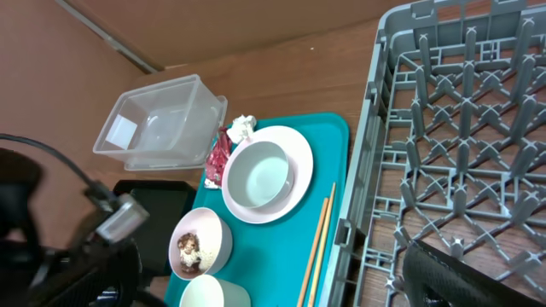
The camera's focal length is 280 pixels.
How far forward, along the gripper's axis, is the small pinkish bowl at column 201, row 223 from the tips of the jaws? 13.2 inches.
Side offset from my fingertips to the small pinkish bowl? 5.1 inches left.
